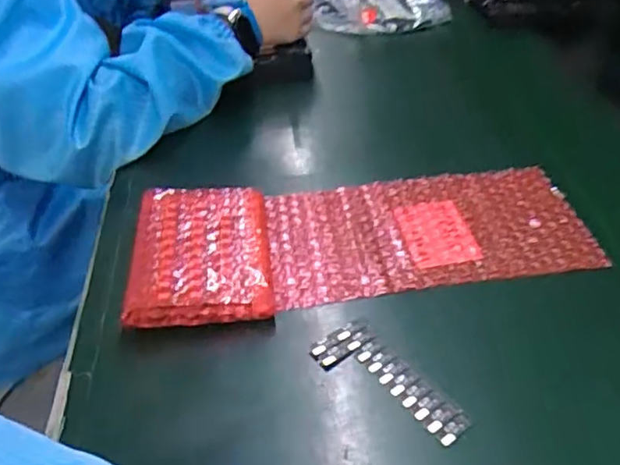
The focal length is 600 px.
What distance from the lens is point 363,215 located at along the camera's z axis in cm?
47.1

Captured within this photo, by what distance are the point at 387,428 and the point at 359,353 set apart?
0.171 ft

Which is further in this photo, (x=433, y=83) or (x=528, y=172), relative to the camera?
(x=433, y=83)

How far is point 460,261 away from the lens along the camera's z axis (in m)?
0.430

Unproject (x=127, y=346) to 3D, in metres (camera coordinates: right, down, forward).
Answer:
(-0.117, 0.073, 0.394)

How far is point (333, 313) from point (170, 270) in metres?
0.113

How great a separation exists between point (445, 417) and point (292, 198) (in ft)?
0.725

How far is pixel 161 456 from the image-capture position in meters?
0.330

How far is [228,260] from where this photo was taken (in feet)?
1.349

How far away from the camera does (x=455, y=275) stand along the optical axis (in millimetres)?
422

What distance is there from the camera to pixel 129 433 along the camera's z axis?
0.342 meters

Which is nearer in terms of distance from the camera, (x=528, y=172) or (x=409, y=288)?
(x=409, y=288)

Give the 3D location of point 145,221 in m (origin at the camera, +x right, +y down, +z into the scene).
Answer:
(-0.119, -0.008, 0.440)

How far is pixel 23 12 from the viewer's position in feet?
1.646

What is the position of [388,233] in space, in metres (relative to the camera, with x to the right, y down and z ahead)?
(0.061, 0.001, 0.454)

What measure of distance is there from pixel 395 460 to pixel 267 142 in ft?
1.141

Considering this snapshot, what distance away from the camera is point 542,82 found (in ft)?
3.529

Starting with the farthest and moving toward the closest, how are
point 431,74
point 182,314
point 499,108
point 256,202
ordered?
point 499,108, point 431,74, point 256,202, point 182,314

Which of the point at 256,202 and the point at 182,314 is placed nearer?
the point at 182,314

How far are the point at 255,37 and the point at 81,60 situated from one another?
0.190 m

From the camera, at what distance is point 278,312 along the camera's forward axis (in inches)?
15.92

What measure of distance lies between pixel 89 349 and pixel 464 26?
67.9 cm

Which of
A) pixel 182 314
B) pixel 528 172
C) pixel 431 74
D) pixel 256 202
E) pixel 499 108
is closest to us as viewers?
pixel 182 314
